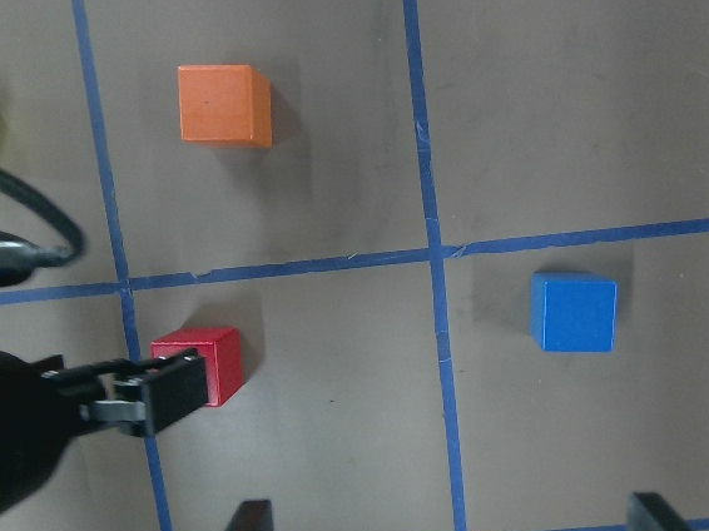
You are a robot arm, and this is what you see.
Q1. Gripper needs to face the blue block at (571, 302). What's the shift across and up/down, in mm?
A1. Needs 101 mm to the right and 30 mm up to point at the blue block at (571, 302).

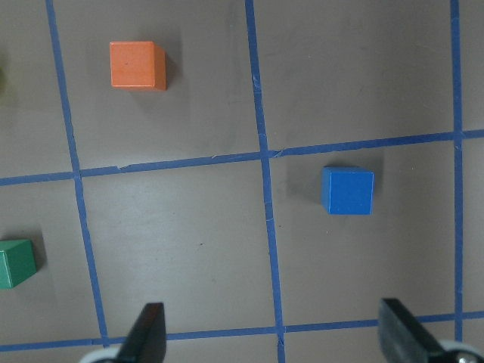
Q2. Gripper needs to face the blue block at (346, 187). What's the shift across and up/down, in mm?
A2. Needs 103 mm to the right and 25 mm up to point at the blue block at (346, 187).

